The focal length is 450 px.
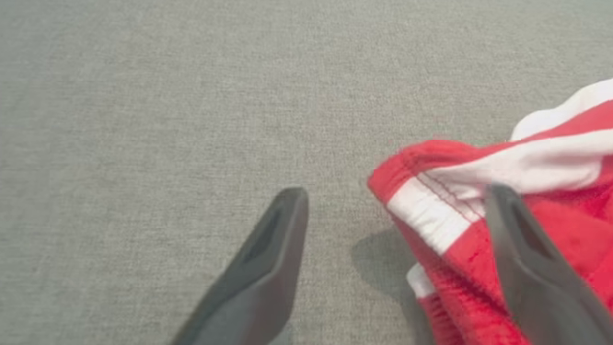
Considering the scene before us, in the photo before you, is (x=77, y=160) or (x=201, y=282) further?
(x=77, y=160)

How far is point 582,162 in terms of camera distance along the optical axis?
0.471 ft

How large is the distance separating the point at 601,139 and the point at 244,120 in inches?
5.93

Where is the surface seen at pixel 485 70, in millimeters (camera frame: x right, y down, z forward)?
(103, -60, 249)

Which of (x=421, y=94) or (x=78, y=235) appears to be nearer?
(x=78, y=235)

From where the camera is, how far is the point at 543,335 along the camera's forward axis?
2.66 inches

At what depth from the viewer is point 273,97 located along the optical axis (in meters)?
0.228

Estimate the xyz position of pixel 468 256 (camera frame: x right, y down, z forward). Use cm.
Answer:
(4.7, 2.5, 12.5)

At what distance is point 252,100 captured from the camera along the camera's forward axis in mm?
225

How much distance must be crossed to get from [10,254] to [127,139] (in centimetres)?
6.0

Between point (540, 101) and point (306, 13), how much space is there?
153mm

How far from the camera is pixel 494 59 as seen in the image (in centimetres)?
25.9

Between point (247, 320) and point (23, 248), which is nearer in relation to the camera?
point (247, 320)

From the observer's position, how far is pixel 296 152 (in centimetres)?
20.3

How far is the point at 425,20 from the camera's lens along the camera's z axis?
291mm

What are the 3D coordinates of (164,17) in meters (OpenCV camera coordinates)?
(-0.080, -0.090, 0.279)

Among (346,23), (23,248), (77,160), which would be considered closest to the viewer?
(23,248)

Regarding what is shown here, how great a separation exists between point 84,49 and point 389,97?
0.516 feet

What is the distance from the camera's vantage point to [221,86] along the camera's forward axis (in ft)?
0.765

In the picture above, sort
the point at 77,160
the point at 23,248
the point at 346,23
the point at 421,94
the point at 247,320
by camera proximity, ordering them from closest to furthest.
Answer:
the point at 247,320 < the point at 23,248 < the point at 77,160 < the point at 421,94 < the point at 346,23

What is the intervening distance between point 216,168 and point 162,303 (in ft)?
0.193

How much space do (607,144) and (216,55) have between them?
194 millimetres

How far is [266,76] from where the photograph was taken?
0.239 m
